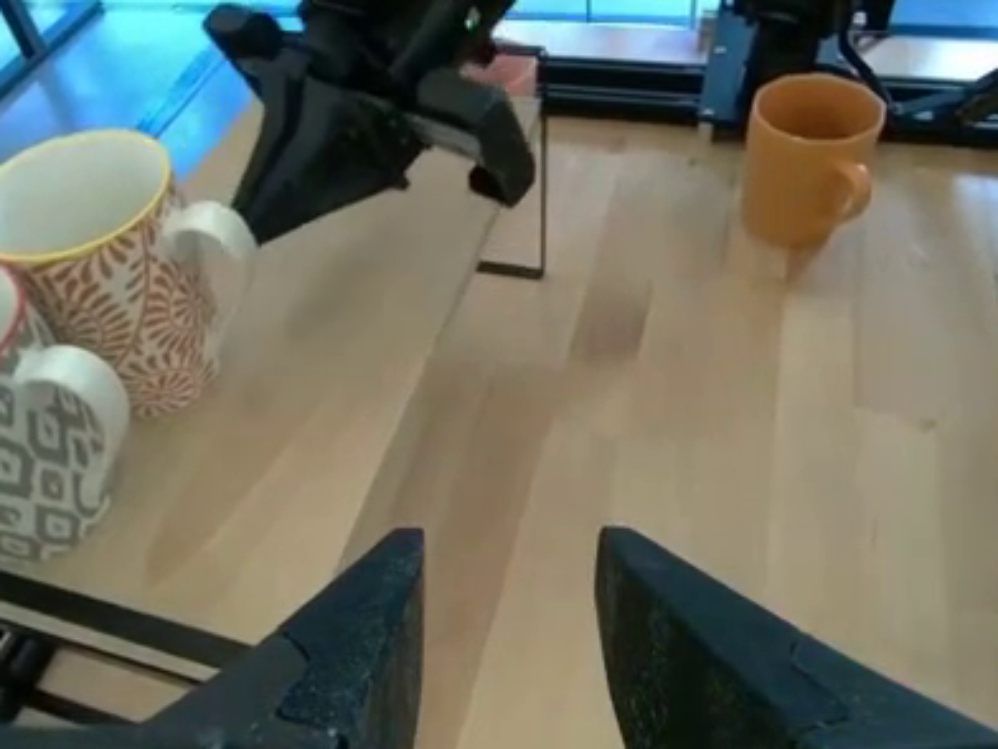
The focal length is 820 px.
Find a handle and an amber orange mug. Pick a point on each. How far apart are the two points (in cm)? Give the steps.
Handle: at (59, 366), depth ≈ 27.9 cm
Amber orange mug: at (816, 112), depth ≈ 61.7 cm
Offset in the image plane ≈ 46.9 cm
Depth offset = 61.7 - 27.9 = 33.8 cm
Straight-line distance = √(offset in the image plane² + depth offset²) = √(46.9² + 33.8²) = 57.8 cm
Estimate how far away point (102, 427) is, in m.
0.299
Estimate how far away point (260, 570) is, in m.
0.327
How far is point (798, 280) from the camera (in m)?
0.615
